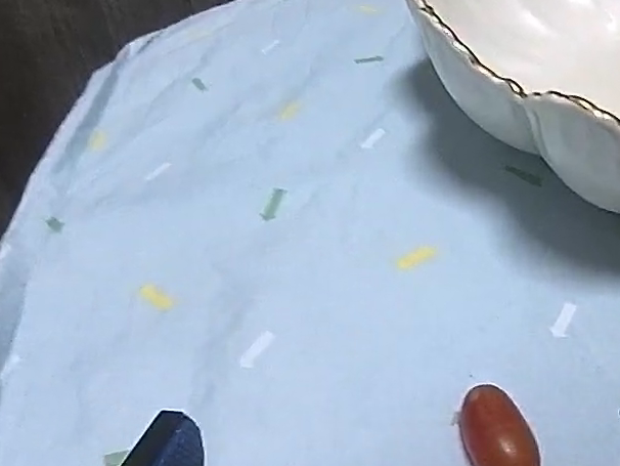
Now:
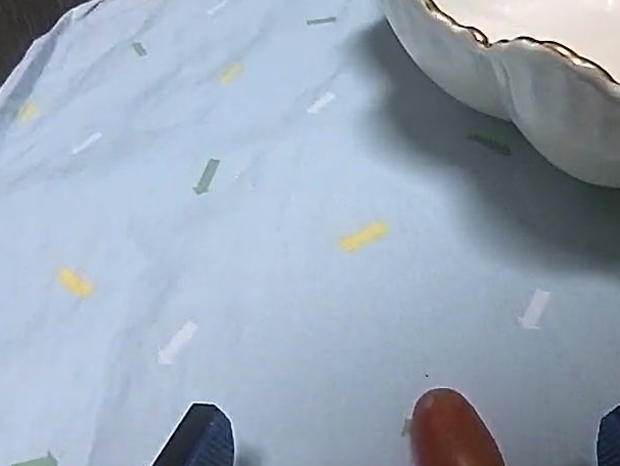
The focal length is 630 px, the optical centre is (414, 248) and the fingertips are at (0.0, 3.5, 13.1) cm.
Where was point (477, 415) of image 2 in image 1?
[516, 407]
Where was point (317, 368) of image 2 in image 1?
[379, 369]
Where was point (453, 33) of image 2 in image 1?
[493, 83]
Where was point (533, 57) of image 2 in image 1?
[561, 109]
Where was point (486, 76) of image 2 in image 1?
[521, 120]
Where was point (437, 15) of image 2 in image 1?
[479, 69]
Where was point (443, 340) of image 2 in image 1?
[486, 345]
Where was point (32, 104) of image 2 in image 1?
[100, 135]
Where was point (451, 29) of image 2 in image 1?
[491, 80]
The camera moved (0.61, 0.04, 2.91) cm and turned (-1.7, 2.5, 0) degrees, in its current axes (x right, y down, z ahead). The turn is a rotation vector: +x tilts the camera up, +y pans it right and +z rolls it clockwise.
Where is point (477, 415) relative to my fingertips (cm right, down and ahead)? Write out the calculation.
In image 1: (516, 407)
Lens distortion: small
Without the rotation = (516, 407) rotated by (1.7, -2.5, 0) degrees = (487, 386)
Disparity in y = 386 - 415 = -29 px
Pixels from centre = 386 - 248 = 138 px
Depth = (focal length * move down - pixels from centre * move ahead) / disparity = (630 * 0.04 - 138 * 2.91) / (-29) = (25.2 - 401.58) / (-29) = -376.38 / (-29) = 13.0 cm
Right of the camera ≈ 1.3 cm
Down from the camera ≈ 3.6 cm
Offset = (right, down, depth) - fingertips = (1.3, 3.6, 13.0) - (0.0, 3.5, 13.1) = (1.3, 0.1, -0.1) cm
Between the fingers? yes
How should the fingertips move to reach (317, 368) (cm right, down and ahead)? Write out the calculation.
In image 1: (379, 369)
Lens distortion: small
Without the rotation = (379, 369) rotated by (1.7, -2.5, 0) degrees = (352, 350)
Disparity in x = 352 - 317 = 35 px
Pixels from centre = 352 - 414 = -62 px
Depth = (focal length * move right - pixels from centre * move ahead) / disparity = (630 * 0.61 - (-62) * 2.91) / 35 = (384.3 - (-180.42)) / 35 = 564.72 / 35 = 16.1 cm
Right of the camera = (x - centre x) * depth / focal length = (317 - 414) * 16.1 / 630 = -2.5 cm
Down from the camera = (y - centre y) * depth / focal length = (368 - 248) * 16.1 / 630 = 3.1 cm
Offset = (right, down, depth) - fingertips = (-2.5, 3.1, 16.1) - (0.0, 3.5, 13.1) = (-2.5, -0.4, 3.0) cm
Between the fingers? no
